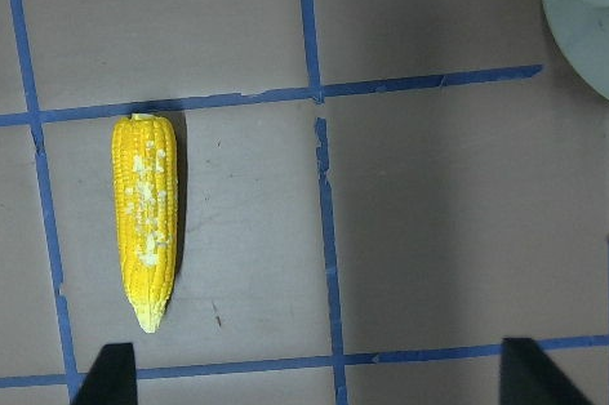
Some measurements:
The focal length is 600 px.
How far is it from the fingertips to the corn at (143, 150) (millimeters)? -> 320 mm
